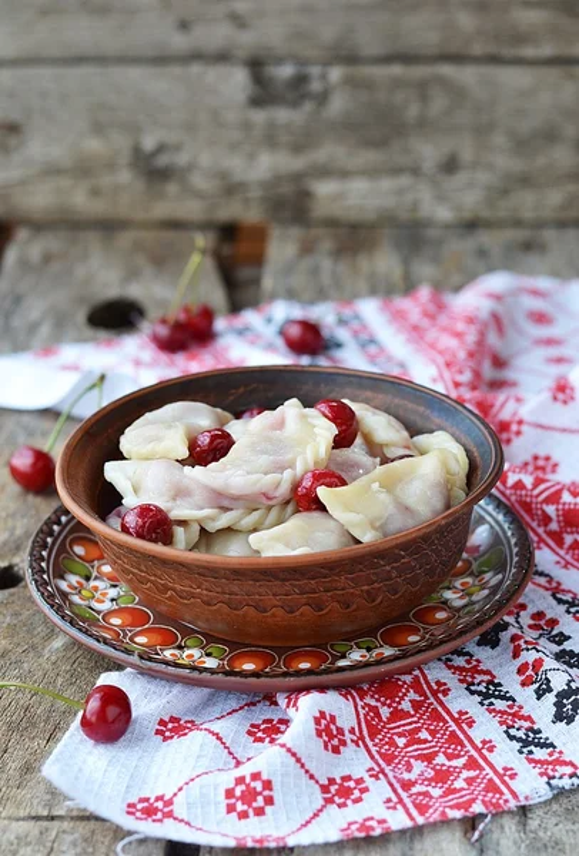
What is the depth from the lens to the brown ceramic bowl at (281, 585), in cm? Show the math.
Opposite edges: (56, 479), (500, 479)
Physical size parallel to the image plane ≈ 16.4 cm
Size in the image = 500 - 56 = 444 px
Focal length ≈ 2160 px
Distance = focal length × physical size / size in the image = 2160 × 16.4 / 444 = 79.8 cm
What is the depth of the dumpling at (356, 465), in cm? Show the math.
Opposite edges: (326, 464), (378, 464)
Physical size parallel to the image plane ≈ 2.0 cm
Size in the image = 378 - 326 = 52 px
Distance = focal length × physical size / size in the image = 2160 × 2.0 / 52 = 83.1 cm
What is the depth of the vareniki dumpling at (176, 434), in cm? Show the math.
Opposite edges: (119, 449), (233, 418)
Physical size parallel to the image plane ≈ 4.6 cm
Size in the image = √((233 - 119)² + (449 - 418)²) = 118 px
Distance = focal length × physical size / size in the image = 2160 × 4.6 / 118 = 84.2 cm
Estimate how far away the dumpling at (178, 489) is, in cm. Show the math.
Opposite edges: (103, 473), (251, 509)
Physical size parallel to the image plane ≈ 5.8 cm
Size in the image = √((251 - 103)² + (509 - 473)²) = 152 px
Distance = focal length × physical size / size in the image = 2160 × 5.8 / 152 = 82.4 cm
